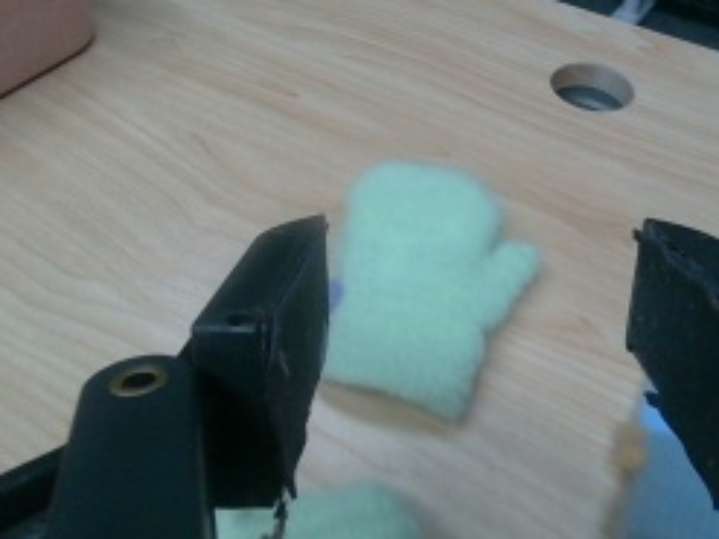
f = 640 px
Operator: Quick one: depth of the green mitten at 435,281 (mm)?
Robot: Roughly 250mm.
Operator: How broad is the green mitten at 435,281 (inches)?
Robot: 2.8in wide.
